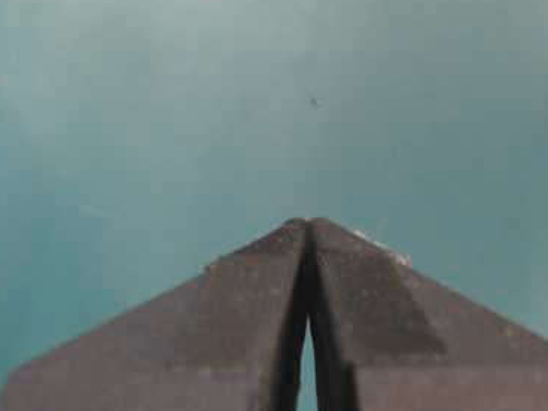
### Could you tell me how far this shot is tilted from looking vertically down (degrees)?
26

